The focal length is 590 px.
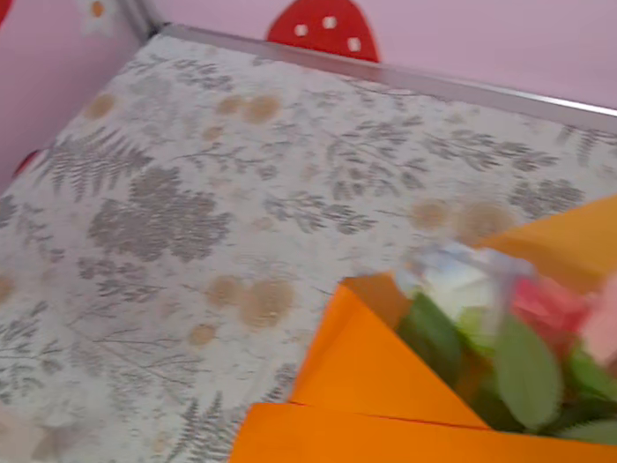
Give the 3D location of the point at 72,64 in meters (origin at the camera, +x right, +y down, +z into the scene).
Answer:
(-0.298, -0.195, 0.748)

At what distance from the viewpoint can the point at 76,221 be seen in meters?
0.583

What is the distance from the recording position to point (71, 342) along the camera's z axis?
490 mm

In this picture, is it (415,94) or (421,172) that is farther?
(415,94)

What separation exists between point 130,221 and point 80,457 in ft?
0.703

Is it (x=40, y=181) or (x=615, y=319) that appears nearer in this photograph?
(x=615, y=319)

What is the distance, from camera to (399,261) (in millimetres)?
446

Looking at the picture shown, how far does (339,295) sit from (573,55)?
27.1 centimetres

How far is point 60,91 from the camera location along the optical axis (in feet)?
2.441

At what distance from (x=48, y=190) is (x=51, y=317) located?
0.165 meters

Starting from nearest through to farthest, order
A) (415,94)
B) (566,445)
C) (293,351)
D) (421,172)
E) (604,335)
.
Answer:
(566,445) < (604,335) < (293,351) < (421,172) < (415,94)

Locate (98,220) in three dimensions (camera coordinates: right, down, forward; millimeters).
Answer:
(-206, -9, 573)

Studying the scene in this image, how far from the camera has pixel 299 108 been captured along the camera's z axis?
0.587m

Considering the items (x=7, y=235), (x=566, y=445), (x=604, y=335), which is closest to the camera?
(x=566, y=445)

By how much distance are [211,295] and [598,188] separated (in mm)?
300

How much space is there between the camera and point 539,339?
309 mm

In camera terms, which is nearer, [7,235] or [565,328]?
[565,328]

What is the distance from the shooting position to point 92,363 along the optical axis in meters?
0.470

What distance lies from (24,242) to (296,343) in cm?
32.5

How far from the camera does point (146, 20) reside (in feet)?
2.588

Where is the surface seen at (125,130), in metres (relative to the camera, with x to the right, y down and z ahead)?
(-0.201, -0.102, 0.648)

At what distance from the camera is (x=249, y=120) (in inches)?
23.53

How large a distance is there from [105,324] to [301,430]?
0.749 ft
